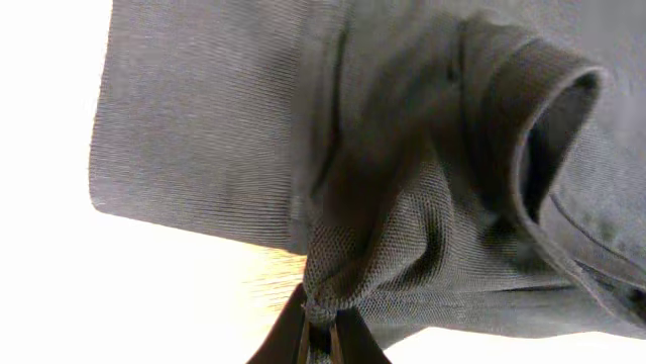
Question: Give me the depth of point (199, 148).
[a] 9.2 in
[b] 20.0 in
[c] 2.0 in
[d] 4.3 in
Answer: [d] 4.3 in

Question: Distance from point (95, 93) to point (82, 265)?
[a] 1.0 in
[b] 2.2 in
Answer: [b] 2.2 in

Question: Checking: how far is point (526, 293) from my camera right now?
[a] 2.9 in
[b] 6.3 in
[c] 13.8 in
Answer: [b] 6.3 in

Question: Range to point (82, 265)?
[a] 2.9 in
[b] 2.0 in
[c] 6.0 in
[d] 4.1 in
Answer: [d] 4.1 in

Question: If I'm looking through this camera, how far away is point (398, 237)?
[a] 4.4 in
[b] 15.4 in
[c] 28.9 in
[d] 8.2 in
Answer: [a] 4.4 in

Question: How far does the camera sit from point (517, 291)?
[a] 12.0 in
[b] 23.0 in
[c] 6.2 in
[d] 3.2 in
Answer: [c] 6.2 in

